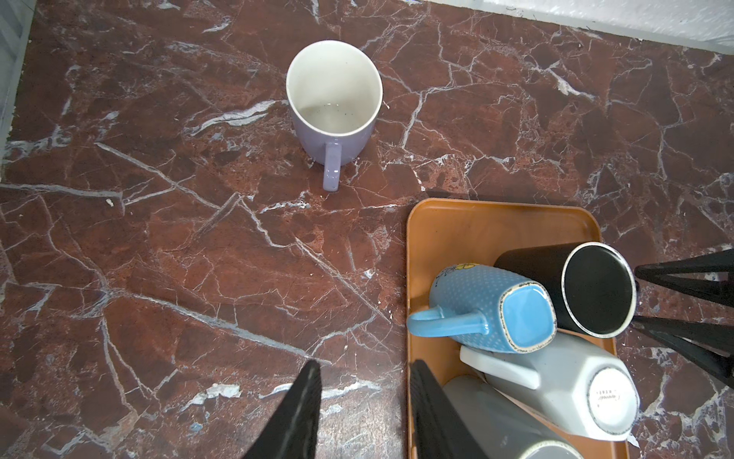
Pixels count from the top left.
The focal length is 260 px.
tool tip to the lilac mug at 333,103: 0.291 meters
